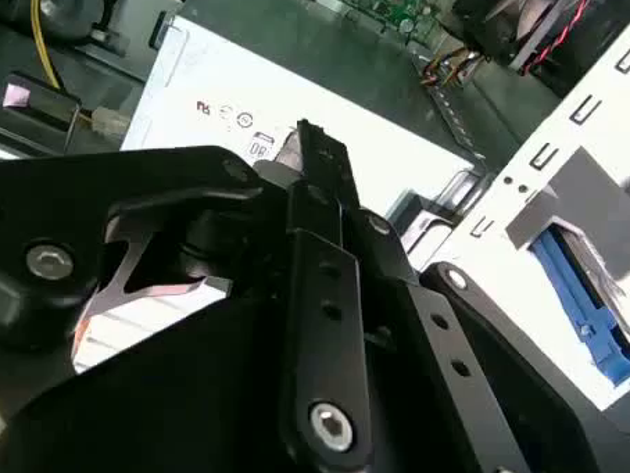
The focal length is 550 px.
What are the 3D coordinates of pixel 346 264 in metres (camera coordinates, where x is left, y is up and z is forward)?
(-0.005, -0.005, 0.097)

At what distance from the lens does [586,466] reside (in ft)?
0.28

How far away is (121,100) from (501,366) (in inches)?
11.34

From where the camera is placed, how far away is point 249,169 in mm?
120

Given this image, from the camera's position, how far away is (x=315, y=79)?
0.693 ft

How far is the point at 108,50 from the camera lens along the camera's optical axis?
13.45 inches

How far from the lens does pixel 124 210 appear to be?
0.292 ft

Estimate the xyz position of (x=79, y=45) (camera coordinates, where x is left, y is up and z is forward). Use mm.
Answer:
(153, 124, 337)

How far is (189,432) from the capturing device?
2.56 inches

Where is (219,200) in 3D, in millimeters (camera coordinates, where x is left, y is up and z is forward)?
(19, 7, 109)

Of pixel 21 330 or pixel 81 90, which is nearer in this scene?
pixel 21 330

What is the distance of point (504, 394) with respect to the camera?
102mm

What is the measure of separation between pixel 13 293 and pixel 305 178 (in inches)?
3.07

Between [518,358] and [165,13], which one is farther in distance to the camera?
[165,13]

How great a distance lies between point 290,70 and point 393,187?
0.07 meters

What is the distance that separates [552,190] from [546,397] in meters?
0.34

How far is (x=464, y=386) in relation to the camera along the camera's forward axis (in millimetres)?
81

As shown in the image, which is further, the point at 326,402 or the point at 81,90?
the point at 81,90

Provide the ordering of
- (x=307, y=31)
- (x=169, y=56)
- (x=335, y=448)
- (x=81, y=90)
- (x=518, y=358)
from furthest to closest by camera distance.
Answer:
(x=81, y=90) > (x=307, y=31) > (x=169, y=56) > (x=518, y=358) > (x=335, y=448)

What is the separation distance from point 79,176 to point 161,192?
0.01m

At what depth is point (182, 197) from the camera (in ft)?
0.33

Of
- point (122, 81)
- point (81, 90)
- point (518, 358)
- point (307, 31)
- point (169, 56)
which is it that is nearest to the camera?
point (518, 358)

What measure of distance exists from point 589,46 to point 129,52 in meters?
0.27
